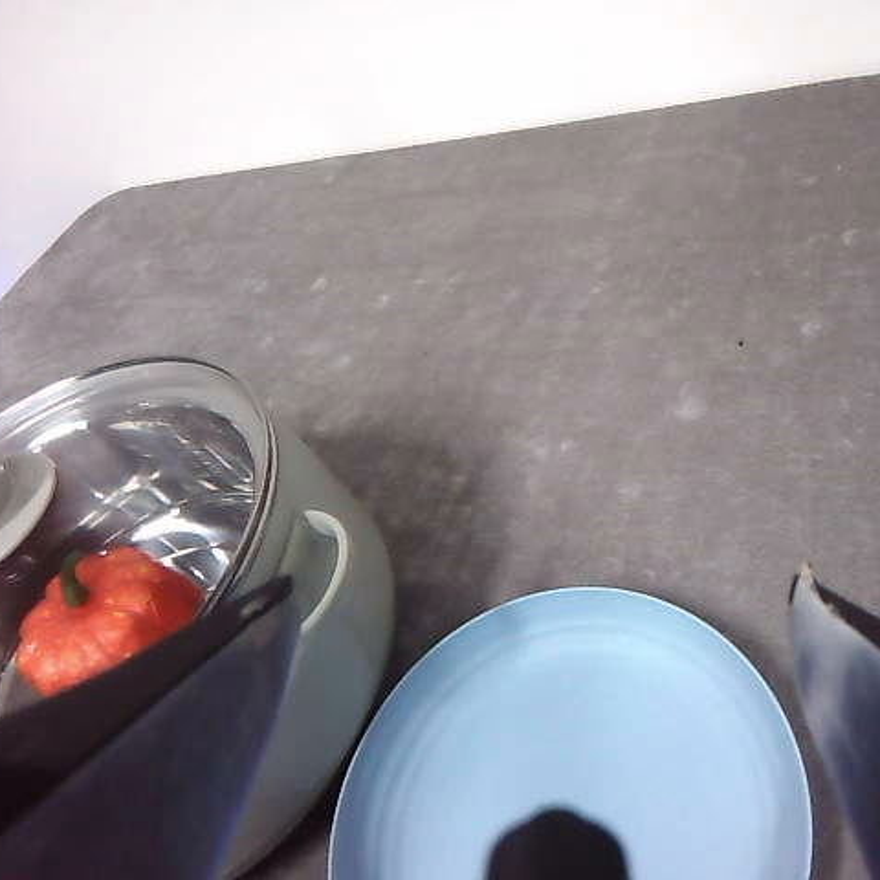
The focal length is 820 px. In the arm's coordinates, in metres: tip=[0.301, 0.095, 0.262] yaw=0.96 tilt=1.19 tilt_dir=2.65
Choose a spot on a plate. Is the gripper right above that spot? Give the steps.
Plate: pixel (576, 736)
Where the gripper would land: below the picture
Gap right in the picture: about -0.050 m
Gap up in the picture: about 0.096 m
Picture right, in the arm's axes = (cos(yaw), sin(yaw)) = (cos(0.96), sin(0.96)) = (0.574, 0.819)
Picture up, in the arm's axes = (-sin(yaw), cos(yaw)) = (-0.819, 0.574)
Move = gap right * picture right + gap up * picture up = -0.050 * (0.574, 0.819) + 0.096 * (-0.819, 0.574) = (-0.107, 0.014) m
Target = tip + move = (0.301, 0.095) + (-0.107, 0.014) = (0.194, 0.109) m
Length of the move = sqrt((-0.107)^2 + 0.014^2) = 0.108 m
Lined up (within 0.02 m)? 0.108 >= 0.02, so no
